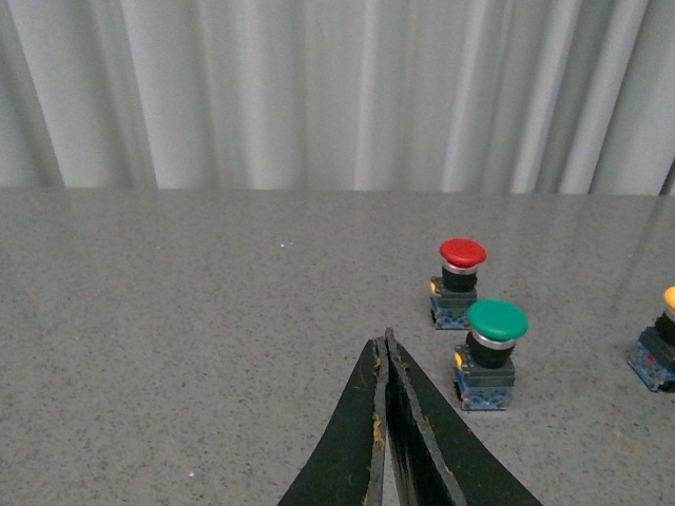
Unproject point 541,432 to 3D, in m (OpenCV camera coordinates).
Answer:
(0.137, 0.116, 0.279)

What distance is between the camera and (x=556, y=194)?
65.1cm

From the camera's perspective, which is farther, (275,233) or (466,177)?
(466,177)

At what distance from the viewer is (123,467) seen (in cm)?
25.5

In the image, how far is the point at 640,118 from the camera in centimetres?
61.4

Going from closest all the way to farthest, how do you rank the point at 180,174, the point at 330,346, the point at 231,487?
the point at 231,487 → the point at 330,346 → the point at 180,174

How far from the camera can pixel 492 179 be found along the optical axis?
67.0 centimetres

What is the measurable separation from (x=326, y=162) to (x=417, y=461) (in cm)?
61.6

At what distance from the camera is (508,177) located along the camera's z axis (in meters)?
0.667

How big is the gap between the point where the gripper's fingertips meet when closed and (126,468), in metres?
0.232

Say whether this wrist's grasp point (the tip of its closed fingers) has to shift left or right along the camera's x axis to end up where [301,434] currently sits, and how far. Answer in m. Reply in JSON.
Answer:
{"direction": "left", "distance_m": 0.033}

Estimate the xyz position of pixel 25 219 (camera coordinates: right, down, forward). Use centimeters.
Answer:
(-41.7, -5.3, 55.8)

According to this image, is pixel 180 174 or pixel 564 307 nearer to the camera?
pixel 564 307

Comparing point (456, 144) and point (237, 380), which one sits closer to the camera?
point (237, 380)

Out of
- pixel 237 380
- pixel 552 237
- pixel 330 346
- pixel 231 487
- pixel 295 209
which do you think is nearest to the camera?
pixel 231 487

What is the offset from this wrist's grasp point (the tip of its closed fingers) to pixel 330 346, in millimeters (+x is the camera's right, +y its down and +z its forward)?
(-14, 51, 247)

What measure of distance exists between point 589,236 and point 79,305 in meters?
0.582

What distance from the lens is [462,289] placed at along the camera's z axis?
34.9 cm

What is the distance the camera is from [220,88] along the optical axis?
0.606m

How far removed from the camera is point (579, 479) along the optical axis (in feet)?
0.824

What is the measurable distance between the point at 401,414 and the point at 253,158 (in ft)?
1.977

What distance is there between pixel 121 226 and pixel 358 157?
1.118ft

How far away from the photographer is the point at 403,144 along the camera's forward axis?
640 mm

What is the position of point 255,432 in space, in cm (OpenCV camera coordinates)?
(-5.4, 11.4, 27.6)

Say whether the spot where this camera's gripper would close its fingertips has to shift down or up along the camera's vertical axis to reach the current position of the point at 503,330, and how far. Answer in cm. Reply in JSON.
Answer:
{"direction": "down", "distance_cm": 2.2}

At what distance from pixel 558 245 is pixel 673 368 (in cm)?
23.3

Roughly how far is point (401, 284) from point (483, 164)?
329mm
